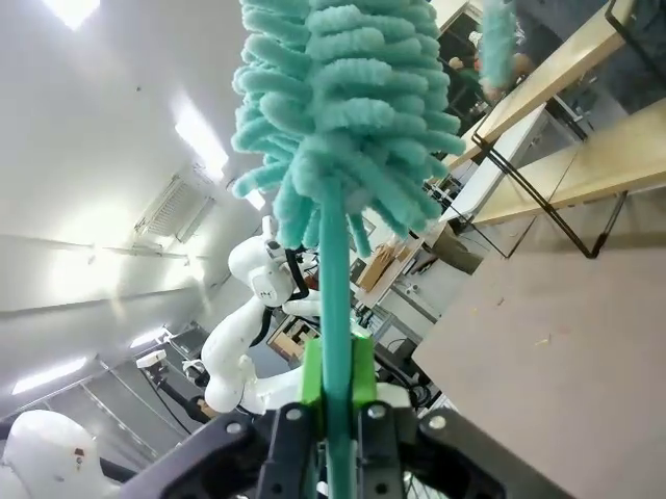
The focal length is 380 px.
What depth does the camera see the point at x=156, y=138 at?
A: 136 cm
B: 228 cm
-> B
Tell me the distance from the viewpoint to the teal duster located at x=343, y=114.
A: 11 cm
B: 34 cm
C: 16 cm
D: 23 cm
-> A
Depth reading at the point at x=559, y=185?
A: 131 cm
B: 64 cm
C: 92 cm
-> B
